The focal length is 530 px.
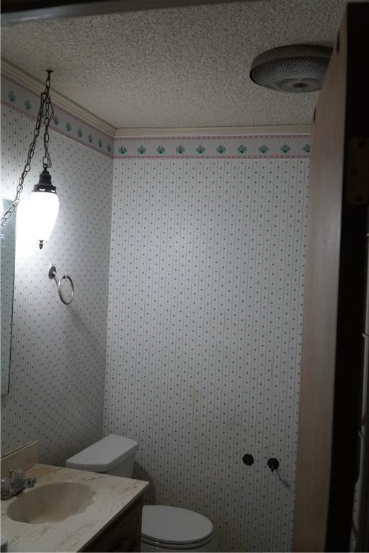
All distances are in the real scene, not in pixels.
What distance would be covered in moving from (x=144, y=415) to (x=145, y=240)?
3.28 feet

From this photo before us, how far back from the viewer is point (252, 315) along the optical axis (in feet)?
9.34

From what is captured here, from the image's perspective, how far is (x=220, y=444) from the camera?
2.90m

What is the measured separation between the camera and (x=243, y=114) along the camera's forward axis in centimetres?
259

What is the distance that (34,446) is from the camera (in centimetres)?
233

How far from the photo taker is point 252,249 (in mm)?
2848

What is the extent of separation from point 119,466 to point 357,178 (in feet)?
7.46

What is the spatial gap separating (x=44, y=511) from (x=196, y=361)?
3.71ft

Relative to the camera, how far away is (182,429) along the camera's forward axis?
9.70 feet

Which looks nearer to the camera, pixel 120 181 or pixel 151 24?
pixel 151 24

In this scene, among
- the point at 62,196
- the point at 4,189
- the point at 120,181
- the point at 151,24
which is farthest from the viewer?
the point at 120,181

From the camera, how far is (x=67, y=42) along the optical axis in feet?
5.96

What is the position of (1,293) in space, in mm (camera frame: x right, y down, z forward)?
(-720, 67, 2080)

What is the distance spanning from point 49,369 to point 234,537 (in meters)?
1.39

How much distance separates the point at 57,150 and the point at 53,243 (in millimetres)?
435

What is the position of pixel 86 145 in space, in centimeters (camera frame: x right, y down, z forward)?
(-51, -68, 273)

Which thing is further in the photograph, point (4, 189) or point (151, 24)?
point (4, 189)

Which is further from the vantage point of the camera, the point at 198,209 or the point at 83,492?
the point at 198,209

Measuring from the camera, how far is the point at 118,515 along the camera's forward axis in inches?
77.0

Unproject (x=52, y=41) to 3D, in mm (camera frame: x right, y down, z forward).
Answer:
(-451, -807, 1810)

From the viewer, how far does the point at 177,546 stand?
93.3 inches

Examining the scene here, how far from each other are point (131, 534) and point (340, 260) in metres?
1.83

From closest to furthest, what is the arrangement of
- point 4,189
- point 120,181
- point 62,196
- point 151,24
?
point 151,24 → point 4,189 → point 62,196 → point 120,181
